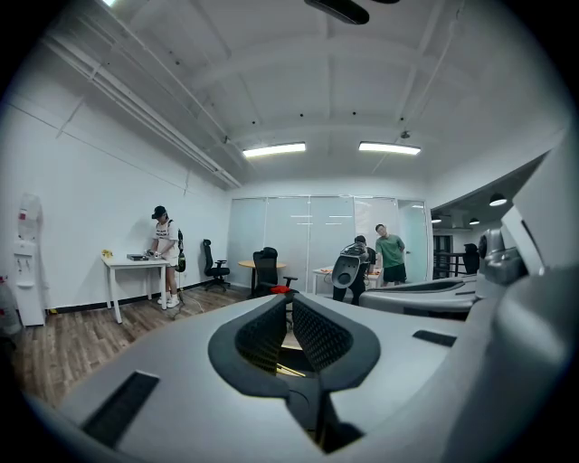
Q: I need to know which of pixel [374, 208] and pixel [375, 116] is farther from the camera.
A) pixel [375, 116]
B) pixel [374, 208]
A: B)
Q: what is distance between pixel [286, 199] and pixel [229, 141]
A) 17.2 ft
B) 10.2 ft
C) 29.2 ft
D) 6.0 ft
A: D)
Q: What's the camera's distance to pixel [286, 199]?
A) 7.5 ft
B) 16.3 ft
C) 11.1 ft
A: C)
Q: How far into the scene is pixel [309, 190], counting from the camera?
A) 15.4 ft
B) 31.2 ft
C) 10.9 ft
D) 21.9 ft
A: C)
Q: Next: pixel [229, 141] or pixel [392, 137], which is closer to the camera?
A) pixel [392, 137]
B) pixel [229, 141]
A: B)
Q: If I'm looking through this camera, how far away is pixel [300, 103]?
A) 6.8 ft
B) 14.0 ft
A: A)
